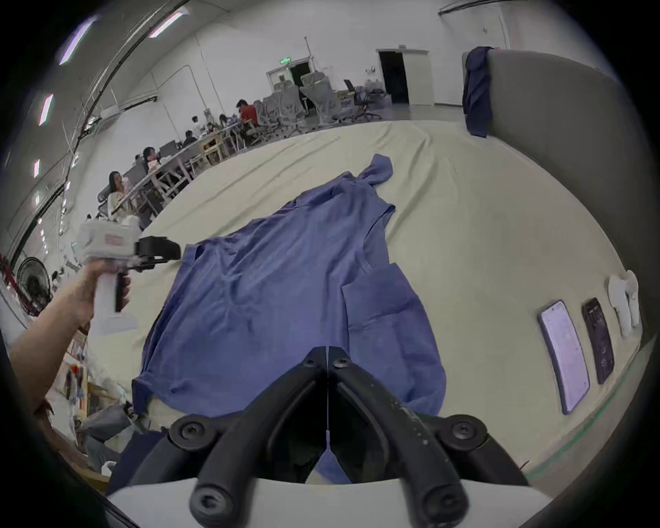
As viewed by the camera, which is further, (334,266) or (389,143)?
(389,143)

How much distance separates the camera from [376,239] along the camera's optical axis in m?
0.304

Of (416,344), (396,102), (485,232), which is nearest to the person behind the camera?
(416,344)

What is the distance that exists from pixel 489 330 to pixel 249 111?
201.98 inches

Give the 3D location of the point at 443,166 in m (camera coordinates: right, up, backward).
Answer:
(0.324, 0.280, -0.450)

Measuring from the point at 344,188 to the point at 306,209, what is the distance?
0.096m

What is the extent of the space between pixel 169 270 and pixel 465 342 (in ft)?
2.138

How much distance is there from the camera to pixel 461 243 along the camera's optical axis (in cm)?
27.4

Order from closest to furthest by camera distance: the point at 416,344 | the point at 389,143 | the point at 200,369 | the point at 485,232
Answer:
the point at 416,344, the point at 200,369, the point at 485,232, the point at 389,143

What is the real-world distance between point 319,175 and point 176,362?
1.877 ft

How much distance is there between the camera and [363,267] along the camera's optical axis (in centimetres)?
27.5

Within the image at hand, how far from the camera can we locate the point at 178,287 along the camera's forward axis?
351mm

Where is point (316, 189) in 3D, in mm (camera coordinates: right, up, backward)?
(-33, 182, -453)

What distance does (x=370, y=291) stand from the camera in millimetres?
243

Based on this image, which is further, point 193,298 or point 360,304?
point 193,298

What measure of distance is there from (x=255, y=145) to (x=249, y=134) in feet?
1.119

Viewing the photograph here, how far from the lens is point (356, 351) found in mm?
203

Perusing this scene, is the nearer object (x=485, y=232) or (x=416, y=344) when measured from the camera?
(x=416, y=344)

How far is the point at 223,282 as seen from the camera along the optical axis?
32.7cm

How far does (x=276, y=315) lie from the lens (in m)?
0.260

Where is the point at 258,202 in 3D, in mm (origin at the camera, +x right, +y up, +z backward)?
(-205, 177, -515)

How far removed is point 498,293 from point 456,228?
140mm

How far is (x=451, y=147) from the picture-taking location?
53.8 cm
